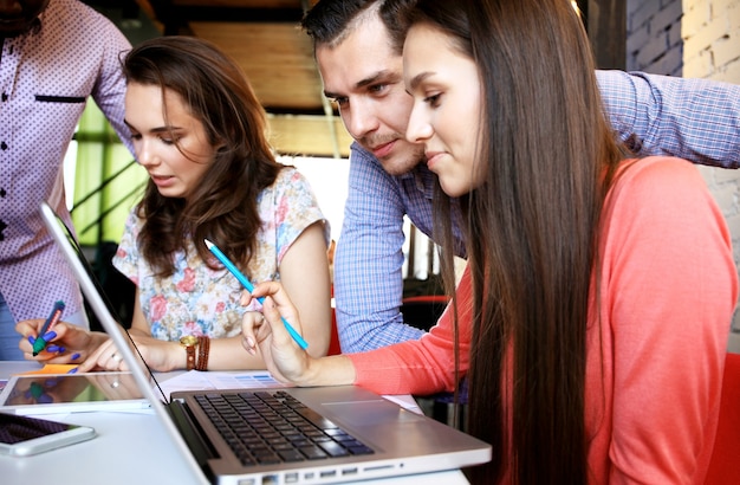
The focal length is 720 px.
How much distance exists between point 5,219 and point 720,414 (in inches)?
62.6

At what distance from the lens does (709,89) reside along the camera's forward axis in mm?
1284

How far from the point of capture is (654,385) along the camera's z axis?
2.38ft

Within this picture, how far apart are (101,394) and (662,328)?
67 centimetres

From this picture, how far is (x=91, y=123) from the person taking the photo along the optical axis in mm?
5965

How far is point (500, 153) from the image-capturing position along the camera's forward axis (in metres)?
0.85

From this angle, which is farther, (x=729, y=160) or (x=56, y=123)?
(x=56, y=123)

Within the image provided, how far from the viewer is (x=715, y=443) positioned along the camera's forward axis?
2.78 ft

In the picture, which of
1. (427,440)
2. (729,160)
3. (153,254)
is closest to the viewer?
(427,440)

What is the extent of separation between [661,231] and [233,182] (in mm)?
1077

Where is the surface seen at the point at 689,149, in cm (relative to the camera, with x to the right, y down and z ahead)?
(58, -17, 131)

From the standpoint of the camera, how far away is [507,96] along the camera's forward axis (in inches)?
33.5

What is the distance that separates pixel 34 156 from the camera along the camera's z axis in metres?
1.75

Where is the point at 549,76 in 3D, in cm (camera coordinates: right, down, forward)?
(21, -20, 85)

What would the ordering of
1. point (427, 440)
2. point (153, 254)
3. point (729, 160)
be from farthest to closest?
point (153, 254) > point (729, 160) > point (427, 440)

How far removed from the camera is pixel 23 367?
126 cm

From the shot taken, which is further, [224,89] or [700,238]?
[224,89]

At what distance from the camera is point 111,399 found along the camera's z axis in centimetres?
88

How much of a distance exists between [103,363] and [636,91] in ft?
3.37

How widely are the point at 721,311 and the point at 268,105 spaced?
6.91 m

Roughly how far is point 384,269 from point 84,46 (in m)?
1.00

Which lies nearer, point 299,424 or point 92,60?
point 299,424

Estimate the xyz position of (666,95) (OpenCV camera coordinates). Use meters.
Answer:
(0.54, -0.27, 1.30)
